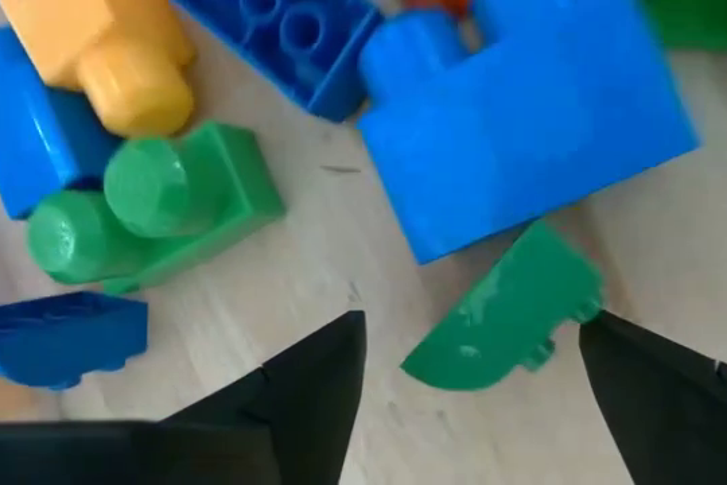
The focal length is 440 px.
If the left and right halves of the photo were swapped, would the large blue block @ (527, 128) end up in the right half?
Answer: No
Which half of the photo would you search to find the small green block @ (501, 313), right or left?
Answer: Right
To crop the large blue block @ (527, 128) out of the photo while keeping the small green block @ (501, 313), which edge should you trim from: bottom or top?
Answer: Top
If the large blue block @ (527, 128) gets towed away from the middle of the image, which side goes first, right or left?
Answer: Right
